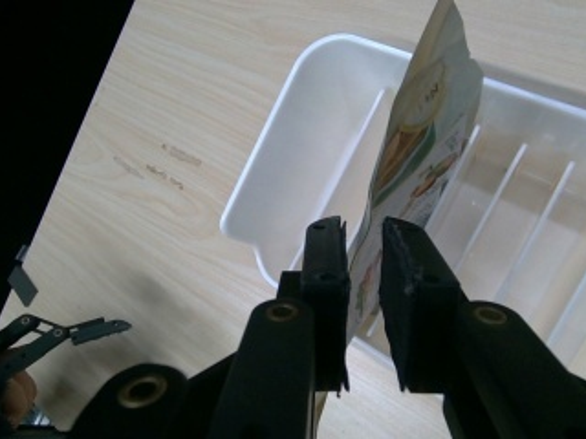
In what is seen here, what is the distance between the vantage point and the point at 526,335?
2.39 inches

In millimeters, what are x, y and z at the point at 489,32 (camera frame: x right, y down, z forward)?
(130, -124, 252)

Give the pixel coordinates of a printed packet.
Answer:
(420,138)

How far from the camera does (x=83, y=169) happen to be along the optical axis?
41.4 cm

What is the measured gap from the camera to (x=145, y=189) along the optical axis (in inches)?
14.69

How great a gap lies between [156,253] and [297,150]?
18.6 centimetres

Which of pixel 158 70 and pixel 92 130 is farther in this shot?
pixel 92 130

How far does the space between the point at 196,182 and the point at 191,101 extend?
74mm

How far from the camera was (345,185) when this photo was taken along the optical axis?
0.285m

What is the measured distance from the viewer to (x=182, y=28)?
37.5 centimetres

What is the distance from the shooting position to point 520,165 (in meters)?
0.221

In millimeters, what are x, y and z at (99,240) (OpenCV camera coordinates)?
(-183, 20, 392)

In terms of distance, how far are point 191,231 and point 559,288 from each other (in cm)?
27.2

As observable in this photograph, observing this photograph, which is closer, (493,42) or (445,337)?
(445,337)

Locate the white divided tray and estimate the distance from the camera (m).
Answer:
(319, 119), 0.241 m

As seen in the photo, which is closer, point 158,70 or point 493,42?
point 493,42

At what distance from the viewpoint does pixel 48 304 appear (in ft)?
1.363

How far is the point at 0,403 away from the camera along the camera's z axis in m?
0.289
